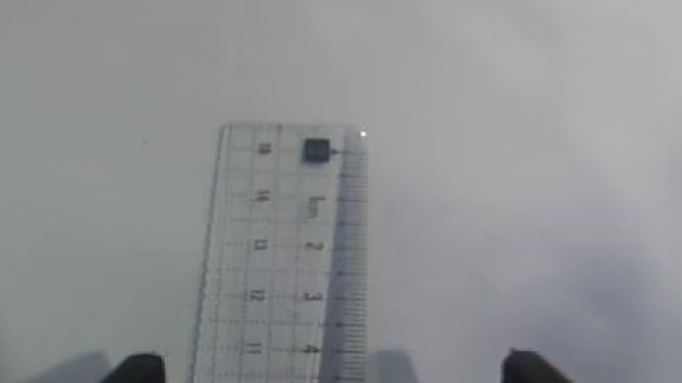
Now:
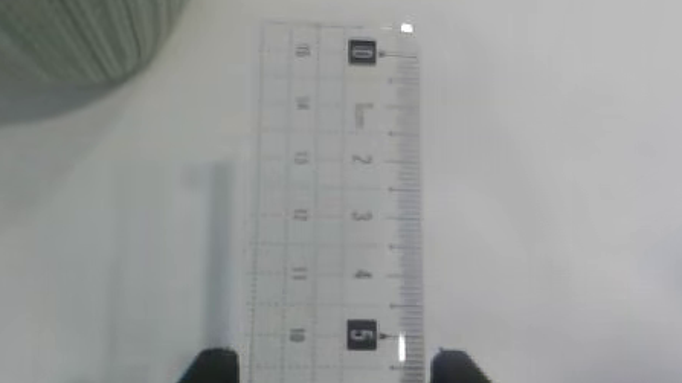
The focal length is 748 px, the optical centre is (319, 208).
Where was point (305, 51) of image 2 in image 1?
moved
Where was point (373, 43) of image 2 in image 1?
moved
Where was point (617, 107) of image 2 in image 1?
out of view
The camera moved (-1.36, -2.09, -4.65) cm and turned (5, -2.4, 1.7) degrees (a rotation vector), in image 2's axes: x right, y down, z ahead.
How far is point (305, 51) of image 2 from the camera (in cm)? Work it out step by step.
Match in image 1: it moved, so can't triangulate
Estimated depth ~ 13.5 cm
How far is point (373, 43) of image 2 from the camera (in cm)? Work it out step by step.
Match in image 1: it moved, so can't triangulate
Estimated depth ~ 13.7 cm
